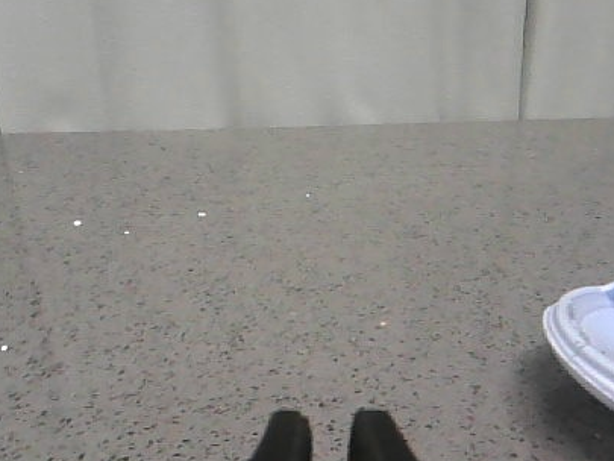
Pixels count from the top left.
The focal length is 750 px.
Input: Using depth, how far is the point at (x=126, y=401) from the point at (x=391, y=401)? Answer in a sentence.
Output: It's about 10.2 centimeters.
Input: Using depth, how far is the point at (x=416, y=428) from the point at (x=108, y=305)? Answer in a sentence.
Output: It's about 16.3 centimeters.
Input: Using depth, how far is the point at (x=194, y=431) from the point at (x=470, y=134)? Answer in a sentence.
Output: It's about 40.2 centimeters.
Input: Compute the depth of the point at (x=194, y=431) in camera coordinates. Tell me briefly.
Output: 27.2 centimeters or so.
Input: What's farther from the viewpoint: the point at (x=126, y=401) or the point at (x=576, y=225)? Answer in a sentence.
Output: The point at (x=576, y=225) is deeper.
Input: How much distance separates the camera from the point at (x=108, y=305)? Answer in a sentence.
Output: It's roughly 35.7 centimeters from the lens.
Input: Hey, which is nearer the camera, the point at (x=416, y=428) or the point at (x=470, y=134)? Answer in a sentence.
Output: The point at (x=416, y=428) is closer to the camera.
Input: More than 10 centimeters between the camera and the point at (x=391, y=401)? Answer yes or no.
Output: yes
